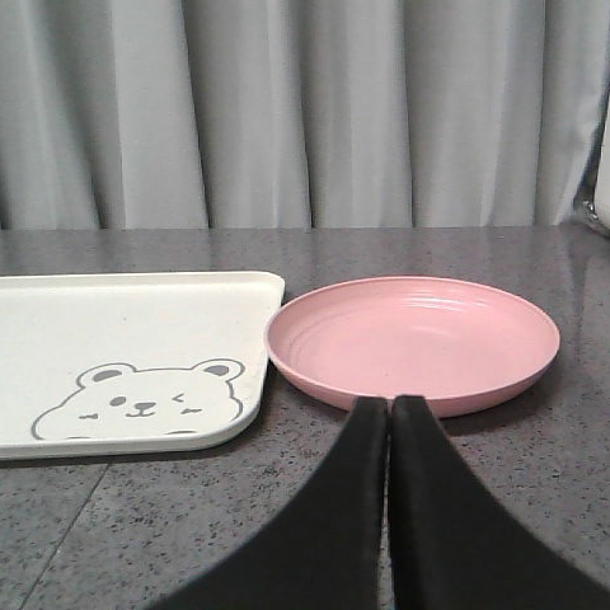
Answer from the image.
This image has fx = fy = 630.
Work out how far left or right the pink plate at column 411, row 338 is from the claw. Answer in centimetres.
1.8 right
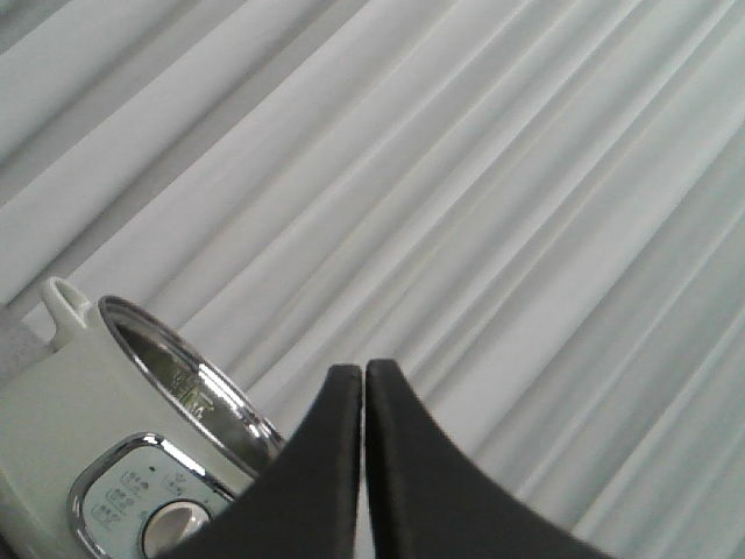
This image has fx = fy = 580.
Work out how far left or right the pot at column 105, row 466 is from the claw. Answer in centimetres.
14.9 left
